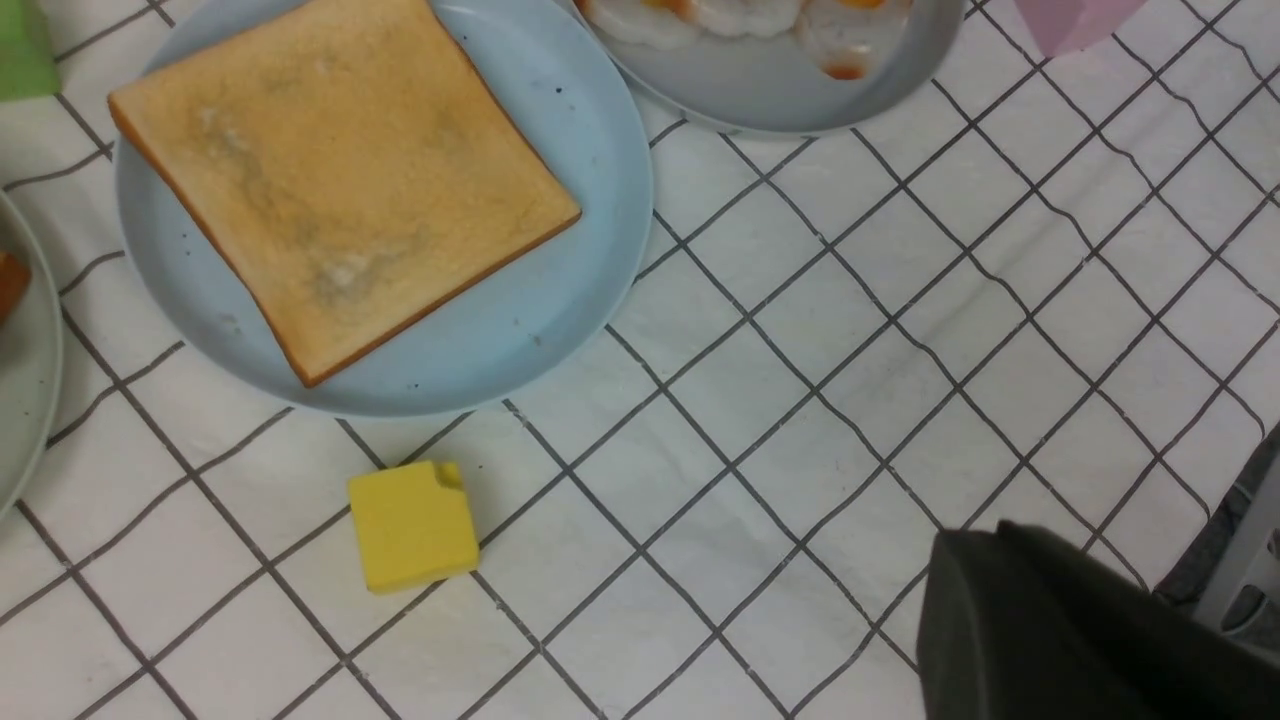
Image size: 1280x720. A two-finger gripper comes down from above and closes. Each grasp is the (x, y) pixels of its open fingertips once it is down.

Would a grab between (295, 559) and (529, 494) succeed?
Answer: Yes

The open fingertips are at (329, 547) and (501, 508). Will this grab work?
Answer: Yes

